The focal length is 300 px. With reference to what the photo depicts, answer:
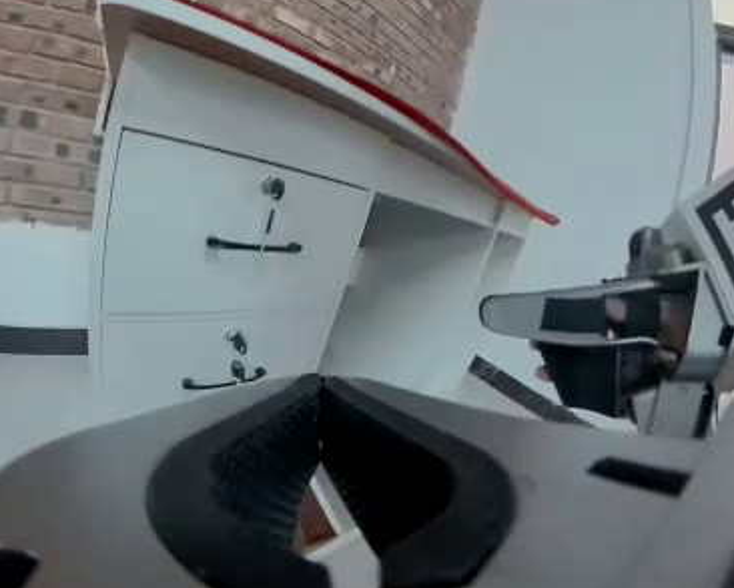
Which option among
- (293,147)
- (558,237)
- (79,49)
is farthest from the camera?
(558,237)

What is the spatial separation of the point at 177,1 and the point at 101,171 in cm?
14.7

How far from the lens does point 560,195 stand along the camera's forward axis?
1.13 m

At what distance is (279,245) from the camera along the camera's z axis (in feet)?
1.09

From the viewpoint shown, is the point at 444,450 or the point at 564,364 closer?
the point at 444,450

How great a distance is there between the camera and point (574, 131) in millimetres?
1044

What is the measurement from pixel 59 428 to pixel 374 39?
59.70 inches

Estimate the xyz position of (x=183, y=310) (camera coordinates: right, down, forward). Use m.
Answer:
(-0.190, 0.024, 0.285)

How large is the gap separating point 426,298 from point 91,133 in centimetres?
101.7

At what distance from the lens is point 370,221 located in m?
1.06

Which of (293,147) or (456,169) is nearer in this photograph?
(293,147)

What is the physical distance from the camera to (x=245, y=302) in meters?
0.34

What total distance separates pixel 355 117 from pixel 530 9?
158.0 centimetres

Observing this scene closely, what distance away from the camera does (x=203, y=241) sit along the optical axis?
26.5 cm

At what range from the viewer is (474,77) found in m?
1.27

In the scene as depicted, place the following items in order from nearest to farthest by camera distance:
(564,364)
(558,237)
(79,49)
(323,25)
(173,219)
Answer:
(564,364), (173,219), (79,49), (323,25), (558,237)

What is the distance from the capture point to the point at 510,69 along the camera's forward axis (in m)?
1.15

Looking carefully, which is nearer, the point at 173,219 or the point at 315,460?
the point at 315,460

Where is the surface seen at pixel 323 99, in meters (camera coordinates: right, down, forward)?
(-0.039, -0.196, 0.263)

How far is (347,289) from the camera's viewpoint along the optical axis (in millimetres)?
1151

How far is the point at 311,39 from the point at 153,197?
859 millimetres

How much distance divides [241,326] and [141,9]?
0.33 meters

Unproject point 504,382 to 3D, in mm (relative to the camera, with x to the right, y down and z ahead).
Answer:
(601, 397, 1327)
